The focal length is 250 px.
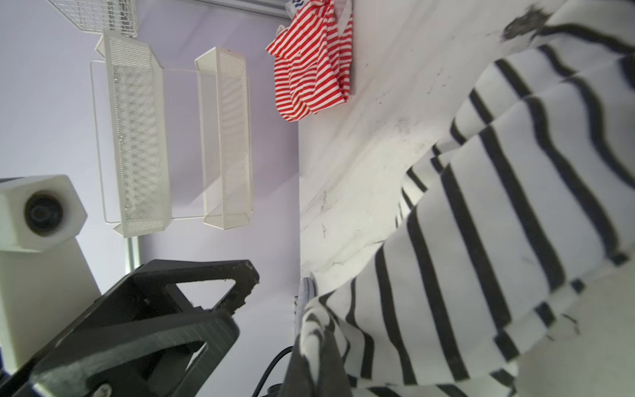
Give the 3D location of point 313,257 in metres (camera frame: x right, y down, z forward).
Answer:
(-0.009, 0.124, 0.566)

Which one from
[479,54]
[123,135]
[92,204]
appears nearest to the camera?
[479,54]

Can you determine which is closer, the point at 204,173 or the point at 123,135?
the point at 123,135

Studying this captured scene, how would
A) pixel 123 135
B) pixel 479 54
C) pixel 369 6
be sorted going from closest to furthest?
pixel 479 54 < pixel 369 6 < pixel 123 135

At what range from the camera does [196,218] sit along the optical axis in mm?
630

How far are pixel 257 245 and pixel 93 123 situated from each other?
440 millimetres

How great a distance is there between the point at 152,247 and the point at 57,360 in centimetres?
59.1

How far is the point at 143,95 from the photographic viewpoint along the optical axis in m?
0.472

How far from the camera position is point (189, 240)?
63.5cm

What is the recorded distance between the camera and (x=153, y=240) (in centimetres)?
61.1

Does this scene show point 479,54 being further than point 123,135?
No

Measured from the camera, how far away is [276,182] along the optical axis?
67.3 cm

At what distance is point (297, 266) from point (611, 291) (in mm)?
647

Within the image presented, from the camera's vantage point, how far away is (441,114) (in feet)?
0.744

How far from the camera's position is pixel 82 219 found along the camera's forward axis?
0.457 feet

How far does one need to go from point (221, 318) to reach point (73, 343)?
0.064 meters

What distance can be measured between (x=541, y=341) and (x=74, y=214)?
0.931 feet

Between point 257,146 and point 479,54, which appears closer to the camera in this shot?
point 479,54

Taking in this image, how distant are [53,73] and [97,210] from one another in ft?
0.871

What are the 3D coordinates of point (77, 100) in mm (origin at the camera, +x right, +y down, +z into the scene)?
(-497, -189, 516)

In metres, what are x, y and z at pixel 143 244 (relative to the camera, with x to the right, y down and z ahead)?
(-0.424, 0.106, 0.605)

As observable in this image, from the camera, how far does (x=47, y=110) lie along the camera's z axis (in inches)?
19.82

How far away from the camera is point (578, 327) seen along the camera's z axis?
0.142 meters
